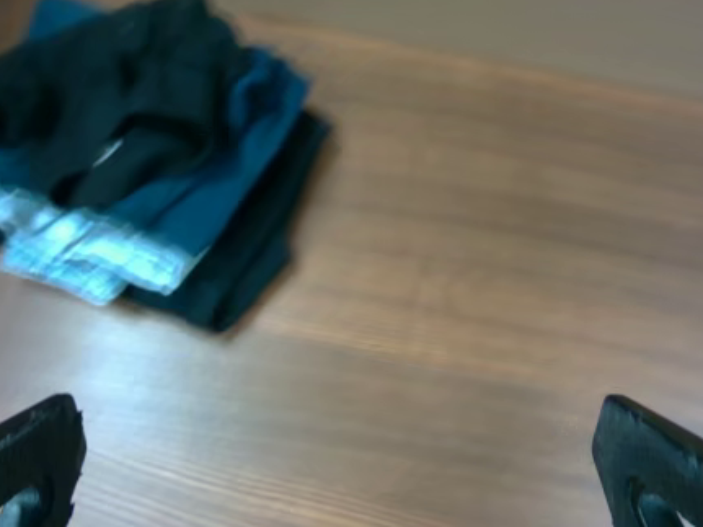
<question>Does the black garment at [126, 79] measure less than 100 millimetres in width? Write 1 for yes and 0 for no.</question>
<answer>0</answer>
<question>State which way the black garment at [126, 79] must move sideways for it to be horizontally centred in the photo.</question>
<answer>right</answer>
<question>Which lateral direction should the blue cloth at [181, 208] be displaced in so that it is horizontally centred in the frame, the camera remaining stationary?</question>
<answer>right</answer>
